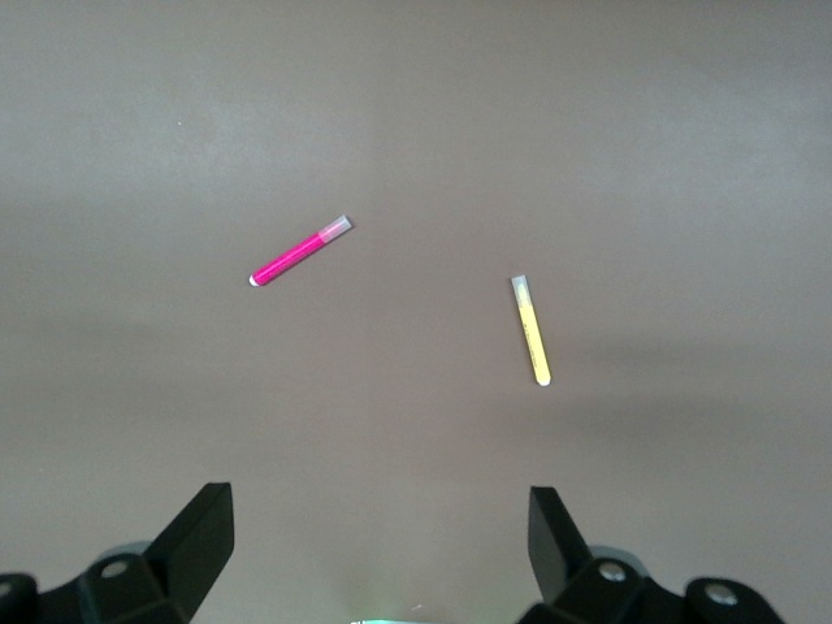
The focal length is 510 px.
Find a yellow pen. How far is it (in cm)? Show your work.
Position in the image: (521, 286)
Endpoints: (517, 275), (545, 385)
Size in the image = √((545 − 517)² + (385 − 275)²) = 114 px
Actual size ≈ 13.6 cm
Distance from the camera = focal length × actual size ÷ size in the image = 510 × 13.6 ÷ 114 = 60.8 cm
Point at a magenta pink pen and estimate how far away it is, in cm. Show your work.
Position in the image: (339, 226)
Endpoints: (251, 284), (348, 219)
Size in the image = √((348 − 251)² + (284 − 219)²) = 117 px
Actual size ≈ 13.7 cm
Distance from the camera = focal length × actual size ÷ size in the image = 510 × 13.7 ÷ 117 = 59.7 cm
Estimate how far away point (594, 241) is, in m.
0.572
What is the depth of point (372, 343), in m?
0.599
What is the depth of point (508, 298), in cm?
58.6
